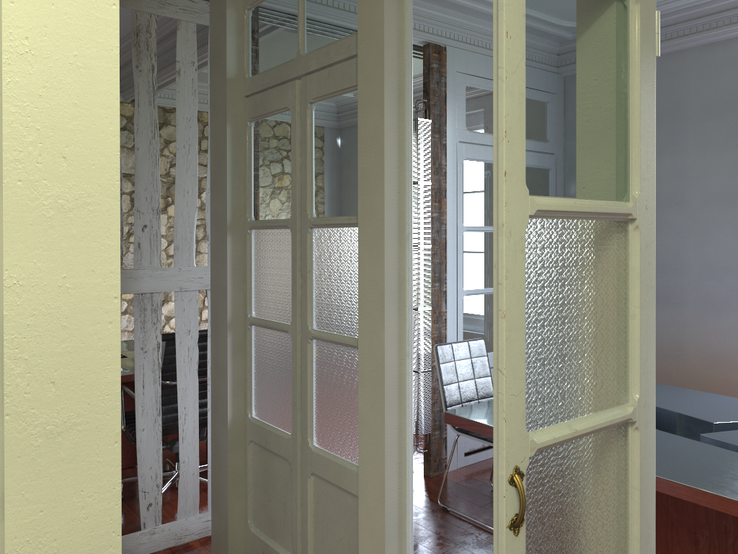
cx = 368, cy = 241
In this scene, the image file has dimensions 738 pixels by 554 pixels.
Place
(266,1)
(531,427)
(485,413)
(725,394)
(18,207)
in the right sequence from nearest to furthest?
1. (18,207)
2. (531,427)
3. (266,1)
4. (485,413)
5. (725,394)

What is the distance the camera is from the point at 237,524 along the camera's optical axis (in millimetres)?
2890

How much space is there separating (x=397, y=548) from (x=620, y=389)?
3.41ft

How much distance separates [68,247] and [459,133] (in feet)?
12.6

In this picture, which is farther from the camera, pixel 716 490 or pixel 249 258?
pixel 249 258

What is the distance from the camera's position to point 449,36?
4203 millimetres

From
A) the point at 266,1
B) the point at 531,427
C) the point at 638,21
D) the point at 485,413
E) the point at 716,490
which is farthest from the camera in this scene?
the point at 485,413

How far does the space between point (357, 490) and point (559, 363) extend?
1.27 meters

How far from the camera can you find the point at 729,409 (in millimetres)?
3257

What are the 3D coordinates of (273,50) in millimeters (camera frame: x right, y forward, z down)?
(-405, 2709, -811)

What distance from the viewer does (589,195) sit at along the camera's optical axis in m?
1.28

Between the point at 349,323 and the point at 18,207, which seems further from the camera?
the point at 349,323

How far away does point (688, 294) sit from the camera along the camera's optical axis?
4215mm

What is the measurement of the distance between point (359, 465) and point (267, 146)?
139 cm

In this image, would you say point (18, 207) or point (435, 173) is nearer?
point (18, 207)

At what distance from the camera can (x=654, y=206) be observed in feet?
4.60

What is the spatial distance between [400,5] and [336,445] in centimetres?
155

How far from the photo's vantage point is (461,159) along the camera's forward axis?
4261 mm

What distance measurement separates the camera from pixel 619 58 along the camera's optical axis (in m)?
1.34

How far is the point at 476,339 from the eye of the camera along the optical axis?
3.91m

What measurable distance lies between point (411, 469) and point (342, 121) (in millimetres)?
1221

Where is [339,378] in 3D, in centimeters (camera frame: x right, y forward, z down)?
(-11, 234, 50)

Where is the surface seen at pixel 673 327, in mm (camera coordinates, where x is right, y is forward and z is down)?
(2049, 4294, 577)
